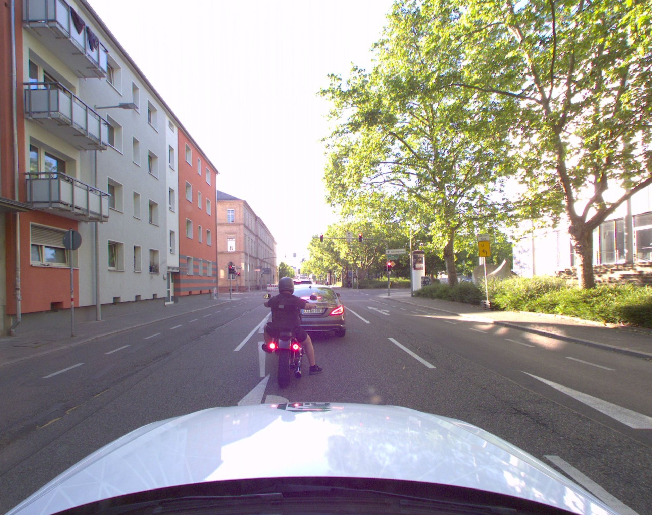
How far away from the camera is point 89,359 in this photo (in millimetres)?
6416

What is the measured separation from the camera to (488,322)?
12108mm

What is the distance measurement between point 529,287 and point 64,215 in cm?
1771

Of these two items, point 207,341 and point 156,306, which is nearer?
point 207,341

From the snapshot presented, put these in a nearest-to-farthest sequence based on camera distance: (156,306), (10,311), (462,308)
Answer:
(10,311), (462,308), (156,306)

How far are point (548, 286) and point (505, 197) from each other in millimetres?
8201

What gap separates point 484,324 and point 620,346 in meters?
4.07

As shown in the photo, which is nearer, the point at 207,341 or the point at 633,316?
the point at 207,341

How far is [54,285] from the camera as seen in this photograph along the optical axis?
10367 mm

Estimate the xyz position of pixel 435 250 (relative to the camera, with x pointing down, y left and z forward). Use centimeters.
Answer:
(-41, -702, 2202)

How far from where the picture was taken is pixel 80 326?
1074 cm

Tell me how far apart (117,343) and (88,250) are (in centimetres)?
592

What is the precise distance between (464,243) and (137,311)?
24.4 m

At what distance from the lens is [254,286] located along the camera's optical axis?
5633 centimetres

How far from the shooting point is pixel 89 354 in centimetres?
689

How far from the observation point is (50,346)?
26.0 feet

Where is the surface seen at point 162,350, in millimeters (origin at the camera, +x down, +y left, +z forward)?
(2186, 3922, 7340)

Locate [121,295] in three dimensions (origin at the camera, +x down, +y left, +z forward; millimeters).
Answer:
(1736, 9558, 14329)

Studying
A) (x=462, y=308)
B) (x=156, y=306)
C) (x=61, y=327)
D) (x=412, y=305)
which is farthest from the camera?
(x=412, y=305)

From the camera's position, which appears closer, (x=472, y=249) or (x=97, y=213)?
(x=97, y=213)

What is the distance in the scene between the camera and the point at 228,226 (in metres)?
48.0

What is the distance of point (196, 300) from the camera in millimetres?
25072

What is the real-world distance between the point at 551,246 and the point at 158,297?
32.3 m
